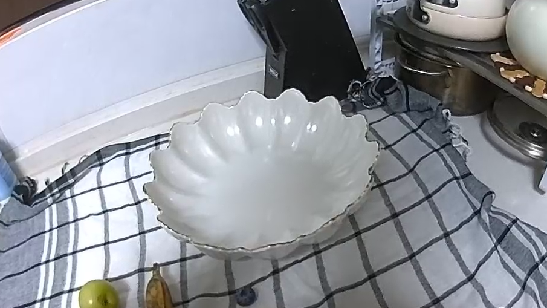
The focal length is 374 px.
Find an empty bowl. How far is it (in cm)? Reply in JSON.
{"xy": [263, 173], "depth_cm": 50.0}
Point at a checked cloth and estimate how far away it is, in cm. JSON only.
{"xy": [384, 271], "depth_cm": 39.9}
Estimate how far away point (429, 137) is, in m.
0.544
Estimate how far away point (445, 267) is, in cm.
39.7
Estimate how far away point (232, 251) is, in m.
0.348
